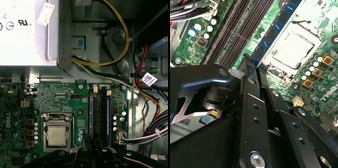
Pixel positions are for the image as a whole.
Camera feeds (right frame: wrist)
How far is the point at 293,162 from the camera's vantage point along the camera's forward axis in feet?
0.25

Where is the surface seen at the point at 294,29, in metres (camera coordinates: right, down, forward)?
(0.044, -0.060, 0.212)

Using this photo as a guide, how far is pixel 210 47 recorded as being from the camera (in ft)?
0.70

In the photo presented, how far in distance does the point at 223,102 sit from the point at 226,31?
0.387ft

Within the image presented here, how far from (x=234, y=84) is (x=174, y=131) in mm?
213

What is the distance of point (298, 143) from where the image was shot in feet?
0.27

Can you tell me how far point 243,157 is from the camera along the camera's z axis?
2.43 inches

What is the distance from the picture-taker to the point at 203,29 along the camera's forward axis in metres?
0.20

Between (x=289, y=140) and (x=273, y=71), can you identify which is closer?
(x=289, y=140)

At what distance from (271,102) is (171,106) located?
0.201ft

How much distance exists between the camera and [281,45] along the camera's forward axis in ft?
0.72

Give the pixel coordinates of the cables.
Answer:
(181,12)

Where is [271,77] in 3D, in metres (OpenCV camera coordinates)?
(0.022, -0.008, 0.247)

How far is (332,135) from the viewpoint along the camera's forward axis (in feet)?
0.80

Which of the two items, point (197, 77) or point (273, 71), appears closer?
point (197, 77)

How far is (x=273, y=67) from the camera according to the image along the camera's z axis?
235 mm

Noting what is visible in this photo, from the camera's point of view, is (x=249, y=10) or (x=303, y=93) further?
(x=303, y=93)

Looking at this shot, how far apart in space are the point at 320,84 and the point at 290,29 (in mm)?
89
